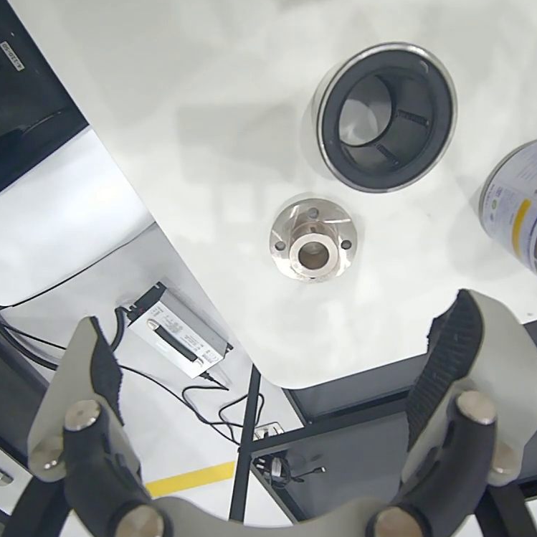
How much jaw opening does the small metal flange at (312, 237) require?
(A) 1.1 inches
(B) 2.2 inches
B

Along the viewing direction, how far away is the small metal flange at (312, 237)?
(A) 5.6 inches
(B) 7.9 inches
B

